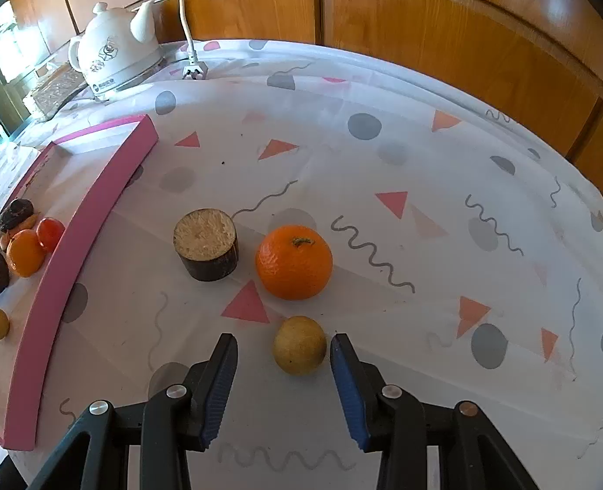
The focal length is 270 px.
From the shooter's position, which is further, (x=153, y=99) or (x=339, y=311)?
(x=153, y=99)

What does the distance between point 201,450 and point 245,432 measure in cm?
6.2

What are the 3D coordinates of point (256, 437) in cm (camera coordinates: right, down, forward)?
(-2.1, 9.4, 10.5)

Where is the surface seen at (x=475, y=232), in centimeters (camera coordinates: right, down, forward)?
(13.4, -1.2, 17.5)

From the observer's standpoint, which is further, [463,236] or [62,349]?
[463,236]

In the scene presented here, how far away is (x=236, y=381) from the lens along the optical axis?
121mm

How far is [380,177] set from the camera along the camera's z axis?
7.85 inches

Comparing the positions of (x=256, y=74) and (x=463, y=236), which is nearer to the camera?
(x=463, y=236)

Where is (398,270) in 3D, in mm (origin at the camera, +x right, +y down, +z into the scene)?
(60, 15, 158)

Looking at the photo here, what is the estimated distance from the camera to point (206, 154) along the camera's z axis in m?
0.211

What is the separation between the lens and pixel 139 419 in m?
0.058

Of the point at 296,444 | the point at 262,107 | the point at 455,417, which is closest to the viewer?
the point at 455,417

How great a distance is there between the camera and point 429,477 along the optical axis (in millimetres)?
91

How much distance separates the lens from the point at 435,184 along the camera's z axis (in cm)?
19.8

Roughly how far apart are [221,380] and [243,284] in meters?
0.072

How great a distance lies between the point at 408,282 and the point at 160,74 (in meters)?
0.482

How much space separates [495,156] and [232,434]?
293 millimetres

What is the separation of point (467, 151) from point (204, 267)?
23.6 centimetres

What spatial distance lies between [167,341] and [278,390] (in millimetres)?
67

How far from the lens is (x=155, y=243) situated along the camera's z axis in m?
0.164

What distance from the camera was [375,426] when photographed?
0.204 ft

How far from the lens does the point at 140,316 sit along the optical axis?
136mm

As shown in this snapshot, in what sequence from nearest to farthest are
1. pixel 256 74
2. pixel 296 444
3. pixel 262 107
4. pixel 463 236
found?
pixel 296 444
pixel 463 236
pixel 262 107
pixel 256 74
